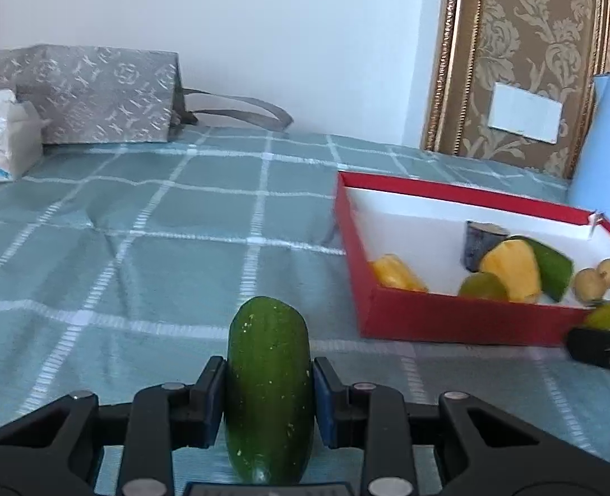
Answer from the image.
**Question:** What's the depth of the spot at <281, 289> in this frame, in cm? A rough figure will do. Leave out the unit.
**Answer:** 26

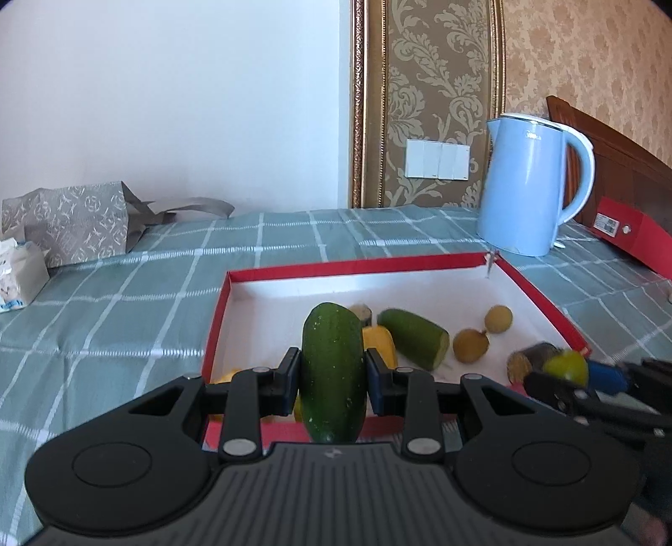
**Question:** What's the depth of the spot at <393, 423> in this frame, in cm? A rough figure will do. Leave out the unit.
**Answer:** 17

